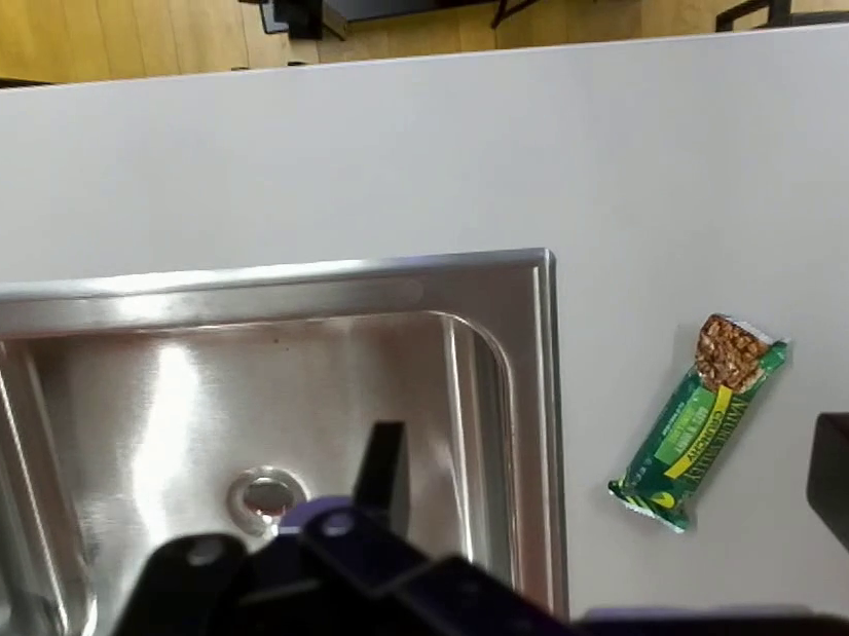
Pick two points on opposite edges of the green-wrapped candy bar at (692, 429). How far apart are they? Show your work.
Actual size ~ 13.4 cm
Edge pixels: (643, 513), (753, 328)
Size in pixels = sqrt((753 - 643)**2 + (513 - 328)**2) = 215 px
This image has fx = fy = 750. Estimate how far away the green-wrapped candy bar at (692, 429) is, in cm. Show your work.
Depth = focal length * actual size / size in pixels = 750 * 13.4 / 215 = 46.7 cm
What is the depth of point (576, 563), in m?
0.51
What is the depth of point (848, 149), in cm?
42.5
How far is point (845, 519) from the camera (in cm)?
14.7
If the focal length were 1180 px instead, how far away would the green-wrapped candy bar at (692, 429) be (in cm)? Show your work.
Depth = focal length * actual size / size in pixels = 1180 * 13.4 / 215 = 73.5 cm
